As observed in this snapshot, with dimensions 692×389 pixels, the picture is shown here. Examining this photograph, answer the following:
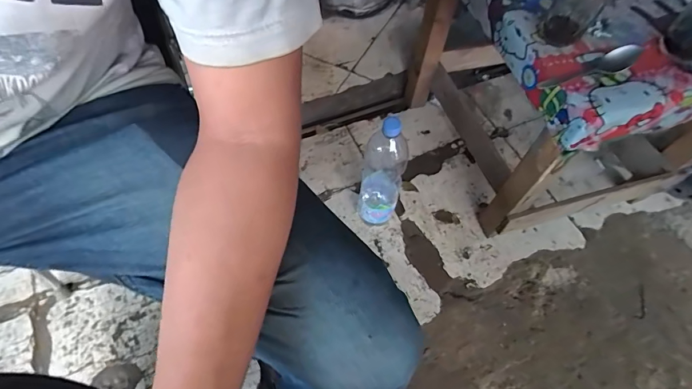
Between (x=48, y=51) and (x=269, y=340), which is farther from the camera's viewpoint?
(x=269, y=340)

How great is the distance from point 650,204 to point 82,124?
4.430 ft

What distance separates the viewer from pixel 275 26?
0.24 m

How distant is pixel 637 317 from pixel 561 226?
284 millimetres

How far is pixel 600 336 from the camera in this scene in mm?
894

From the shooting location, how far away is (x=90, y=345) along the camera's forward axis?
0.76 metres

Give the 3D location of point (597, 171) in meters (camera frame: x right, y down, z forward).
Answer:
(0.726, -0.067, 1.104)

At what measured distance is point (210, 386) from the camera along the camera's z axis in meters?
0.22

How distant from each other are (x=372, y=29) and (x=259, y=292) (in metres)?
1.08

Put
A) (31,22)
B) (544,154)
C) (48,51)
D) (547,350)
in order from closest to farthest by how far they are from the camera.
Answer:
(31,22) < (48,51) < (544,154) < (547,350)

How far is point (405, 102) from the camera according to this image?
1098 millimetres

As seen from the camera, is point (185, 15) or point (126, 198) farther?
point (126, 198)

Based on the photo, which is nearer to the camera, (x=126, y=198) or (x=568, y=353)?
(x=126, y=198)

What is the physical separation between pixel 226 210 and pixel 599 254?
1.03m

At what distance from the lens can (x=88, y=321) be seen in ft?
2.56

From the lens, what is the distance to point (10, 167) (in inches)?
12.76

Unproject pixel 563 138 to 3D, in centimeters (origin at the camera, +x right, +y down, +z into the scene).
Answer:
(32.7, -8.5, 57.5)

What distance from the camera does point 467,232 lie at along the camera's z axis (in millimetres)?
933

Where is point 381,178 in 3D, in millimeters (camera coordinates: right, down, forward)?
(76, -35, 812)

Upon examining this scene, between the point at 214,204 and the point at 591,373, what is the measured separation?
0.95 m

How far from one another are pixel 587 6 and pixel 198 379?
2.228 ft

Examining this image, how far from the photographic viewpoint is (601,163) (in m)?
1.09

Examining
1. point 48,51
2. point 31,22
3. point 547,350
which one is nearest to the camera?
point 31,22
